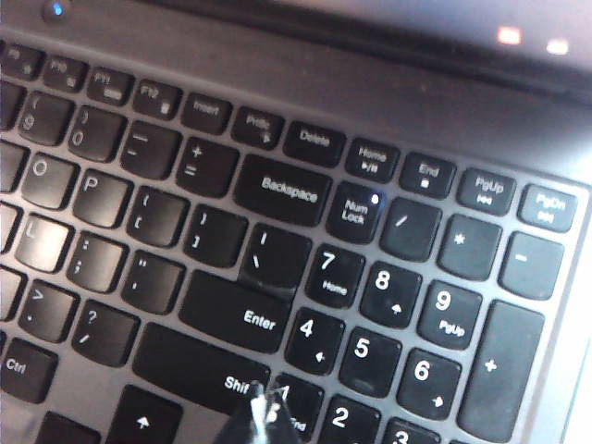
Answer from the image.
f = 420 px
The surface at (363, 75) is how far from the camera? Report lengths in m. 0.121 m
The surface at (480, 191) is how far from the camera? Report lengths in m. 0.113 m
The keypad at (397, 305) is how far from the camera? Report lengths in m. 0.114 m
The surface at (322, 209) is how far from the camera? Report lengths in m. 0.120 m
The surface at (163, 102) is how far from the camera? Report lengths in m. 0.130 m
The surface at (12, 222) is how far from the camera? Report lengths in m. 0.133 m
